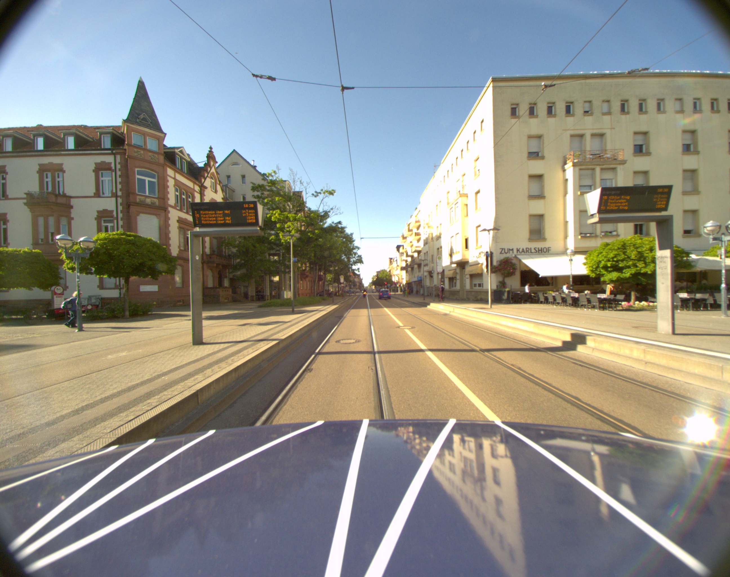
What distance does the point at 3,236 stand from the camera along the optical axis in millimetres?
22004

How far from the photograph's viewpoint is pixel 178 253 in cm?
2509

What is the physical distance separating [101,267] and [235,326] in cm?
1028

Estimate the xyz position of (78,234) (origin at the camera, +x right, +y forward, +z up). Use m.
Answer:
(-24.42, 21.74, 4.84)

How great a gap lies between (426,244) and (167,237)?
3406cm

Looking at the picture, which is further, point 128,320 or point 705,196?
point 705,196

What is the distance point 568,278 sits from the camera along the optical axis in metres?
21.1

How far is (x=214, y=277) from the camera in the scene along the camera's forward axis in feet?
101

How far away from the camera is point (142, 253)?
14714 mm

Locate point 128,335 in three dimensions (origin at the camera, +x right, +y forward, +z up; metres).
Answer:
(-9.72, 10.47, -1.79)

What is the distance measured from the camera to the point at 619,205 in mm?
5942

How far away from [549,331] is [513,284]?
1559 cm

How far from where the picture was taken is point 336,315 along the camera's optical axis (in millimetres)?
15897

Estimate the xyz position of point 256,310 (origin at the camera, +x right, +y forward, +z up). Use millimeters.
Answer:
(-8304, 19464, -1472)

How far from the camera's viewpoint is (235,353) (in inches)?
226

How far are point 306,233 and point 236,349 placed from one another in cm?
1929

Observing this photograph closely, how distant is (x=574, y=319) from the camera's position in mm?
10181

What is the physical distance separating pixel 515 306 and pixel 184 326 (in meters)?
19.8

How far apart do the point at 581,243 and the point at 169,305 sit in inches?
1407

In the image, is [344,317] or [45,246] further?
[45,246]

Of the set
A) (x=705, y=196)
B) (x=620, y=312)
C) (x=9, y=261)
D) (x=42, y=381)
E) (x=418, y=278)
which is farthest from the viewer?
(x=418, y=278)

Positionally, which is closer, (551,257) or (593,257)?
(593,257)

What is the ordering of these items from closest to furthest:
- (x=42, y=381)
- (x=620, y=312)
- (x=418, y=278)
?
(x=42, y=381), (x=620, y=312), (x=418, y=278)
